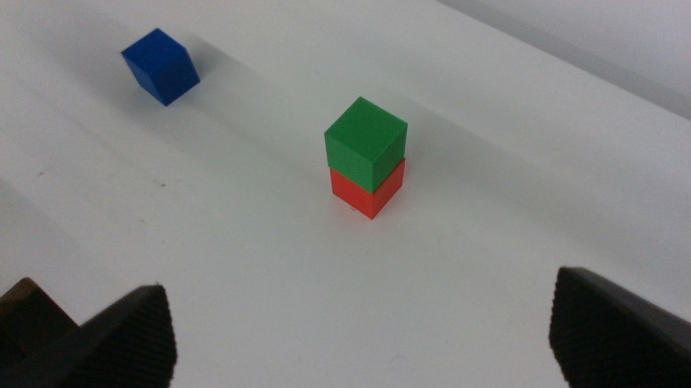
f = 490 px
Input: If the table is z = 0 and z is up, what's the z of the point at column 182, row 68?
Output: ~29 millimeters
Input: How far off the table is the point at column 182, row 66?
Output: ~32 millimeters
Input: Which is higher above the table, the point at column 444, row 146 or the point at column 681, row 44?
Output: The point at column 681, row 44
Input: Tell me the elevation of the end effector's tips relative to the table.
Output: ~299 millimeters
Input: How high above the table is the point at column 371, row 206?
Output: ~24 millimeters
